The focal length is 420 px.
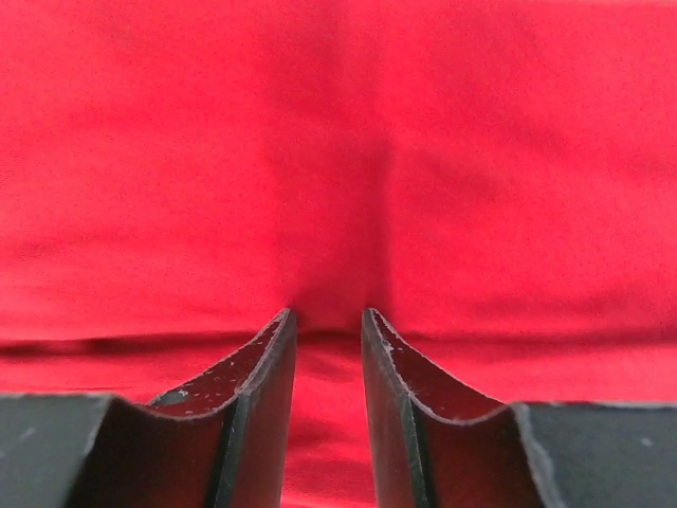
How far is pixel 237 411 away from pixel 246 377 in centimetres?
2.0

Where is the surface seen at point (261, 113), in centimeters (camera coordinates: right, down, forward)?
(-2.4, -4.5, 12.9)

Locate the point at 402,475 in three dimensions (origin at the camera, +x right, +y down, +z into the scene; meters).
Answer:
(0.010, 0.035, 0.067)

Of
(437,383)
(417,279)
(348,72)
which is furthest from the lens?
(417,279)

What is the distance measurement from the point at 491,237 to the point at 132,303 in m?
0.13

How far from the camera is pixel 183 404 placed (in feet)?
0.22

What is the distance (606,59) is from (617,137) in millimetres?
23

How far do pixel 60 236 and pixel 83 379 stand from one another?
55mm

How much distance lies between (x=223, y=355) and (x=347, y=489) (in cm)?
7.8

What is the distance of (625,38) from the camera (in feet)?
0.39

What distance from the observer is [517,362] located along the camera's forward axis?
154 millimetres

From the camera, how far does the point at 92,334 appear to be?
0.497ft

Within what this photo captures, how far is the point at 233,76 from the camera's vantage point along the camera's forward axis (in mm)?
125

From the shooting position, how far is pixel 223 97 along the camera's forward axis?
0.13m

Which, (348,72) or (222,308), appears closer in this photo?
(348,72)

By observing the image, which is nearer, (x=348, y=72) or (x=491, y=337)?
(x=348, y=72)

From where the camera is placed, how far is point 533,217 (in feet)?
0.45

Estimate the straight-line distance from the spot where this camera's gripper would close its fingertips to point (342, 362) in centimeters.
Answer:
2.2

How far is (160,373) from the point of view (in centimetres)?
15.5

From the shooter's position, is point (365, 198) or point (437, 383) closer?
point (437, 383)

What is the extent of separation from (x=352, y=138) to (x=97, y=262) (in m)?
0.10

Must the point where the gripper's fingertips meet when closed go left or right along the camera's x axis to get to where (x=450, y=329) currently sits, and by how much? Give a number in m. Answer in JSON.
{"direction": "right", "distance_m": 0.045}

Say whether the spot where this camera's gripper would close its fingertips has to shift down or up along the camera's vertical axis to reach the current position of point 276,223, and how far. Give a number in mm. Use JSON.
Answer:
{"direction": "up", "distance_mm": 32}

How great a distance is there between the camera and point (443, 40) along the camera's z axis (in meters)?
0.12

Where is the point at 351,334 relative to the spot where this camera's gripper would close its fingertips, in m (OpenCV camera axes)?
(0.009, 0.009, 0.005)

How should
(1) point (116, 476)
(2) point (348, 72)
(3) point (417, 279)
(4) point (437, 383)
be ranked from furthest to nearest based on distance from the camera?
(3) point (417, 279) > (2) point (348, 72) > (4) point (437, 383) > (1) point (116, 476)

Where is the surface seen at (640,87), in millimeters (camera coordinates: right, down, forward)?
(91, -51, 124)
